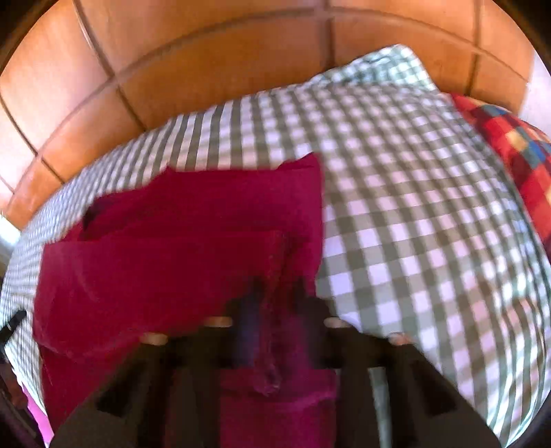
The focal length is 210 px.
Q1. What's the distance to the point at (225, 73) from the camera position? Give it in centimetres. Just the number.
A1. 30.0

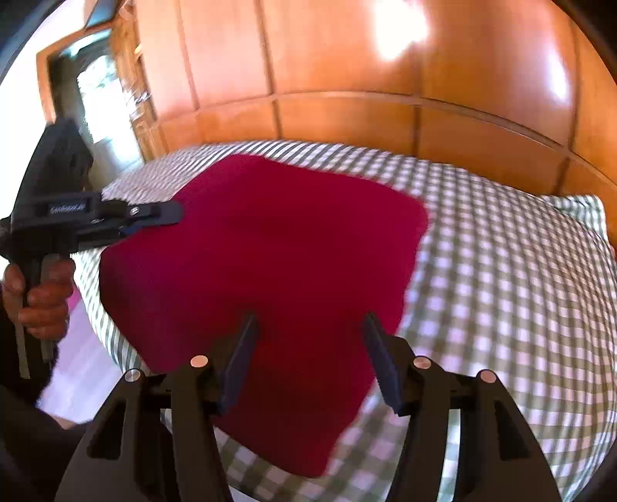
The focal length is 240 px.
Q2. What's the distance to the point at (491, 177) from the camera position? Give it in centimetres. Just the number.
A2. 39.9

